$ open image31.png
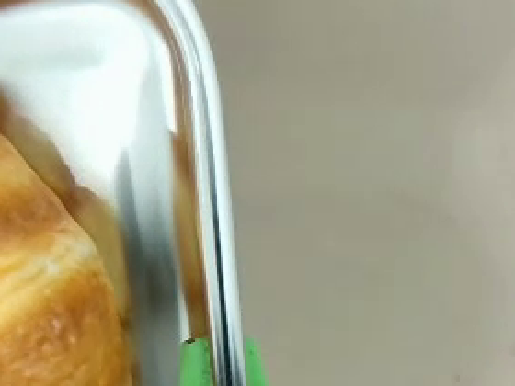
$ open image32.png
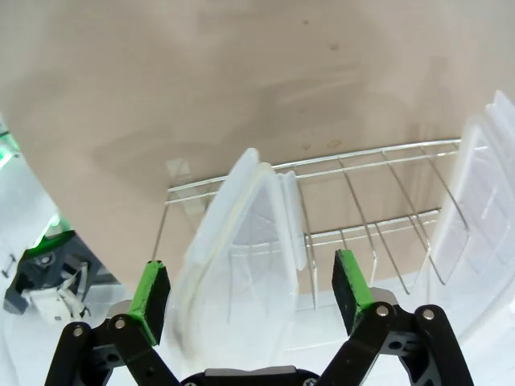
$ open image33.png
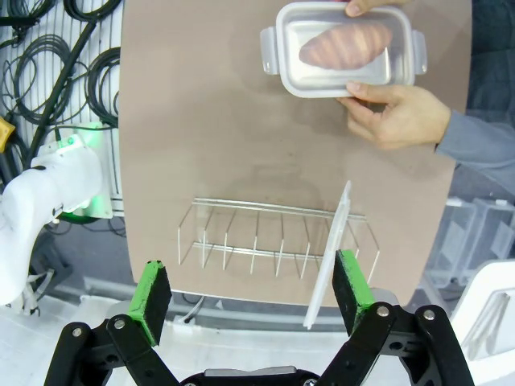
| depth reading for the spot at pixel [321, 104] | 17 inches |
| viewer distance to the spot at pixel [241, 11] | 16 inches |
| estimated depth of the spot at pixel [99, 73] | 22 inches |
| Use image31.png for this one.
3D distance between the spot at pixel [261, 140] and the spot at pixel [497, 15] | 4 inches |
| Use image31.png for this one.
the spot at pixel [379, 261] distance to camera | 9 inches |
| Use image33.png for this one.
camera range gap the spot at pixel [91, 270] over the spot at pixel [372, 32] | 61 inches |
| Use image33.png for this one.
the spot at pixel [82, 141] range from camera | 24 inches |
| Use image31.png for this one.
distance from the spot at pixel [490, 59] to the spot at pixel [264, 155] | 3 inches |
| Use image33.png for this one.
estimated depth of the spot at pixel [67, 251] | 73 inches |
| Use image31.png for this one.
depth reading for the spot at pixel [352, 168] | 9 inches |
